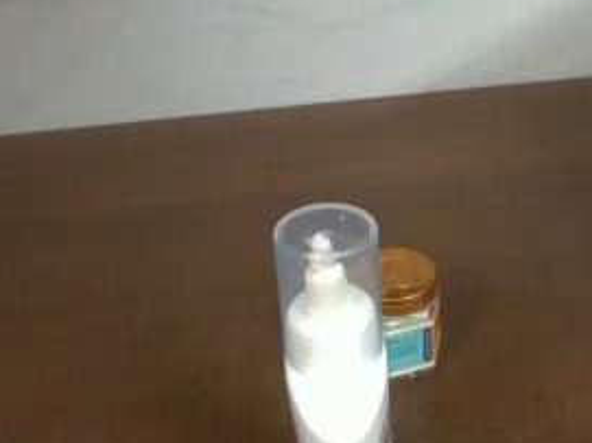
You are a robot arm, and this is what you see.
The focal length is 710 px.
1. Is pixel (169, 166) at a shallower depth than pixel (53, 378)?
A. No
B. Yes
A. No
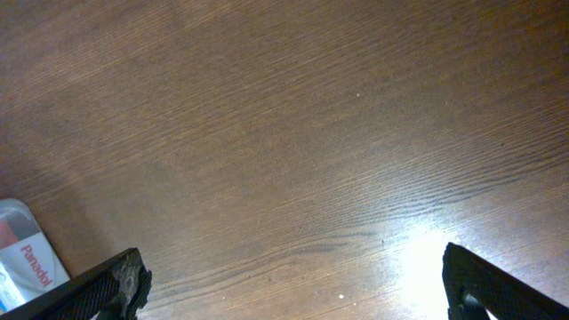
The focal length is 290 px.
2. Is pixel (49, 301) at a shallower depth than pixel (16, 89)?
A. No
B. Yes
B. Yes
